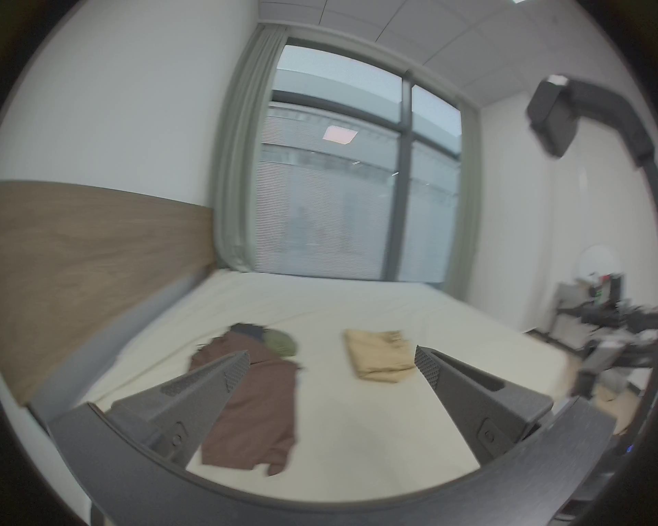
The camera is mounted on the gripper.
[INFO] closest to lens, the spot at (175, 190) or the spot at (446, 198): The spot at (175, 190)
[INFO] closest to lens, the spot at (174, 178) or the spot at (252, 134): The spot at (174, 178)
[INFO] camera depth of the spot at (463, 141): 1.55 m
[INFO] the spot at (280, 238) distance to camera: 1.50 m
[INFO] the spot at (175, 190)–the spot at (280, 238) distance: 0.90 m
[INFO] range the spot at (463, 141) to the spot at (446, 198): 0.79 m
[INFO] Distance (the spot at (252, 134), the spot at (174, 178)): 0.71 m
